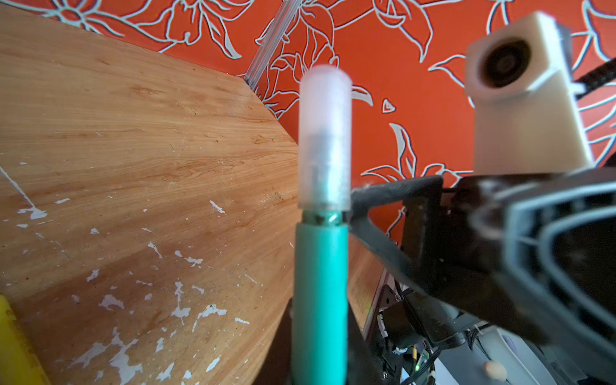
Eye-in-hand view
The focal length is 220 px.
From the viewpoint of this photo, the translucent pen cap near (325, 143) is 5.6 cm away.
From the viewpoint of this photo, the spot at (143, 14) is 47.2 cm away.
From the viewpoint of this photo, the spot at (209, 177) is 36.5 cm away.
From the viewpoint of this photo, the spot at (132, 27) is 47.5 cm away.
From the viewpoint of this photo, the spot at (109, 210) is 24.2 cm away.
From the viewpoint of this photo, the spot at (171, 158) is 34.1 cm away.
